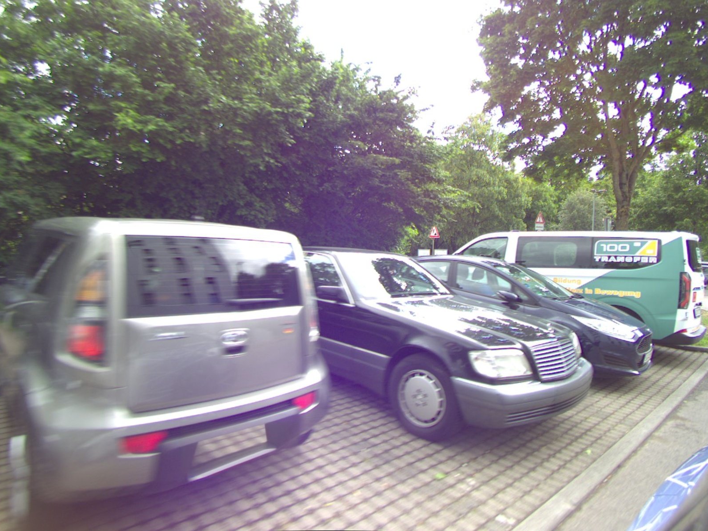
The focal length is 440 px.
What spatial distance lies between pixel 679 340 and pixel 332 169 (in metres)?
9.00

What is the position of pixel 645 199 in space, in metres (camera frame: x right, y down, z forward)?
(18.35, -4.01, 28.85)

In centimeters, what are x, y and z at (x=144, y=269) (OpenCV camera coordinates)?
(-102, 2, 208)

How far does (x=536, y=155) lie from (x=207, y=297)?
11760 millimetres

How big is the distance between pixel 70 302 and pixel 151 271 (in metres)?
0.38

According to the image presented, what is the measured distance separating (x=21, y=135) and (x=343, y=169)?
663 centimetres

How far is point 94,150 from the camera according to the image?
304 inches

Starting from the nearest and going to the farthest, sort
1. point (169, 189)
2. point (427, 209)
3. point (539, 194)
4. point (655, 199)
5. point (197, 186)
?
point (169, 189)
point (197, 186)
point (427, 209)
point (655, 199)
point (539, 194)

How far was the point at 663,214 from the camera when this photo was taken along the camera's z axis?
94.5ft

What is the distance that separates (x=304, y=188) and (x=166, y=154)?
3987mm

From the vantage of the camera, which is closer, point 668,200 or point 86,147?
point 86,147

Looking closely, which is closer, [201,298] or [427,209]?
[201,298]

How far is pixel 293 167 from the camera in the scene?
11.2 meters

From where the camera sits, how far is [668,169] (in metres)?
27.7

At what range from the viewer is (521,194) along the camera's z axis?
152 feet

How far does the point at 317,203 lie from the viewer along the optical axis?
12.7 meters

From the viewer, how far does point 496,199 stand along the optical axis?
4360cm

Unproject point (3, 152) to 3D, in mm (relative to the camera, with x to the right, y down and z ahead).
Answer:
(-6161, -1902, 7350)

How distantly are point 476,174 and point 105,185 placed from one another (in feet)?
124

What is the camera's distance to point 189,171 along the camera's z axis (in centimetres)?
936

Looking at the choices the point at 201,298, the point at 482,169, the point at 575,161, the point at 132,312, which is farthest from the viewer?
the point at 482,169

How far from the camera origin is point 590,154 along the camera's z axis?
15.4 metres

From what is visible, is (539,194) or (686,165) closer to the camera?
(686,165)
